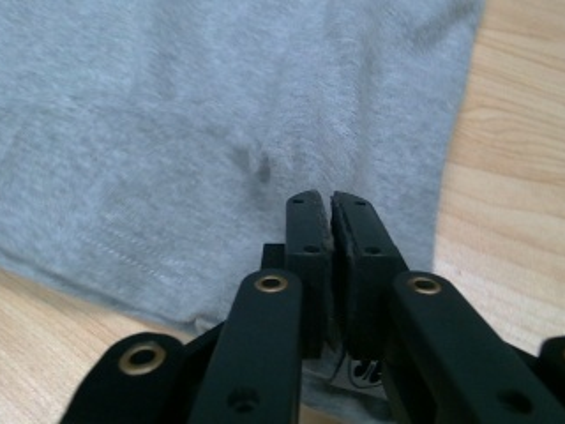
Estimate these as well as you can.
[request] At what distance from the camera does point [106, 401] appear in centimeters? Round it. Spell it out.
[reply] five centimetres
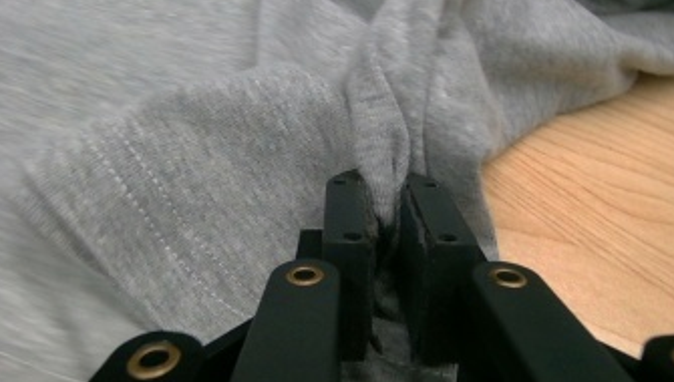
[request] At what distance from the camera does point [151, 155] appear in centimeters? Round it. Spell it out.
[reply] eleven centimetres
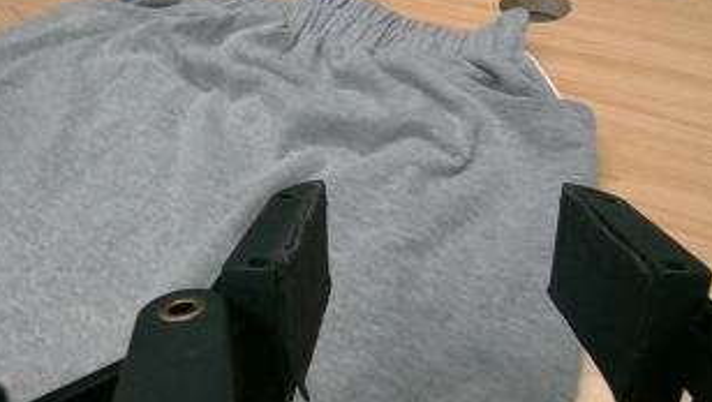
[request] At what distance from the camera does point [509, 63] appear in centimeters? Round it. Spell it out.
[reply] twenty-six centimetres
